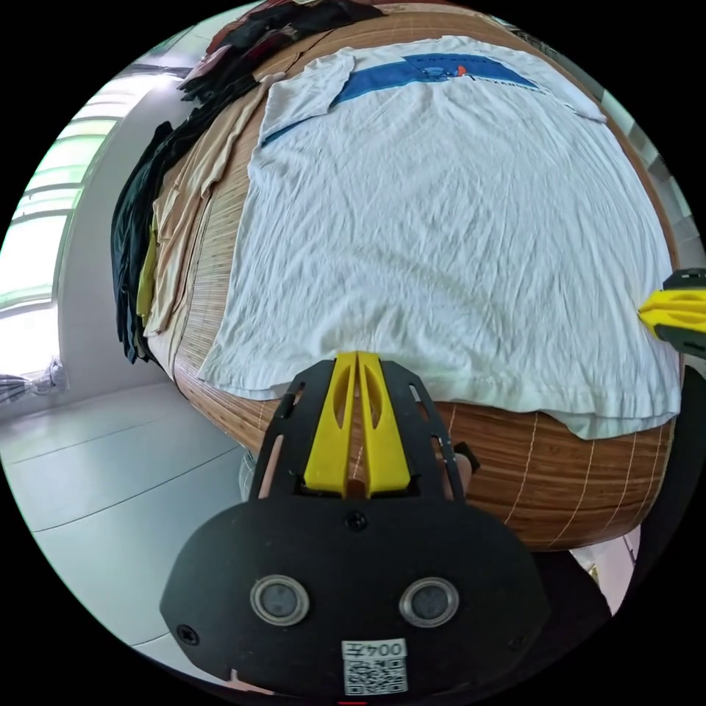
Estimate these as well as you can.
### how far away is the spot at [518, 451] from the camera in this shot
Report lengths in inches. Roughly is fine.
Around 5 inches.

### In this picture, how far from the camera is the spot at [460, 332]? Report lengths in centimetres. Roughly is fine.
Around 16 centimetres.

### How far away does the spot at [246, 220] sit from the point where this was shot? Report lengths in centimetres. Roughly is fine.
Around 26 centimetres.

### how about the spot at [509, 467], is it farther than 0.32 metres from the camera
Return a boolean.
False

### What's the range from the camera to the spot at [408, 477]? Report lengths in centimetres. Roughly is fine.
Around 6 centimetres.

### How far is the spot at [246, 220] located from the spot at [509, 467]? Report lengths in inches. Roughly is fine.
Around 18 inches.

